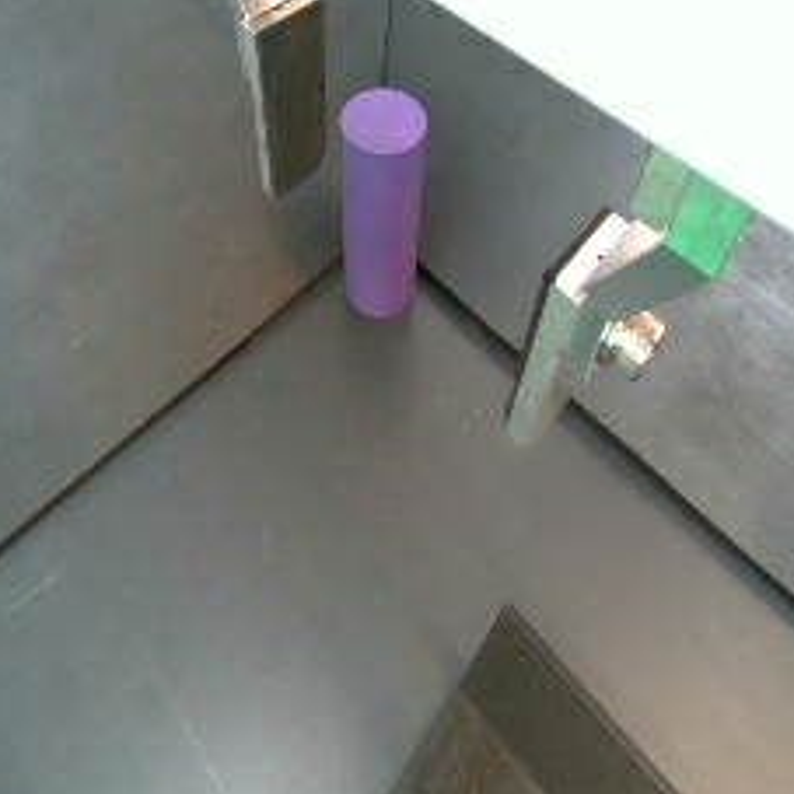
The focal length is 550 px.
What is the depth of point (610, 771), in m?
0.226
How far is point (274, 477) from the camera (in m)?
0.322
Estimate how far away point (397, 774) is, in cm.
25.1
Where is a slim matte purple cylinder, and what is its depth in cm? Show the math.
Position in the image: (383, 204)
Opposite edges: (344, 204), (417, 204)
Span in pixels = 417 - 344 = 73 px
Real span ≈ 4.4 cm
Distance = focal length * real span / span in pixels = 550 * 4.4 / 73 = 33.2 cm
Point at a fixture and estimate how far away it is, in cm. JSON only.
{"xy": [571, 757], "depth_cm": 23.4}
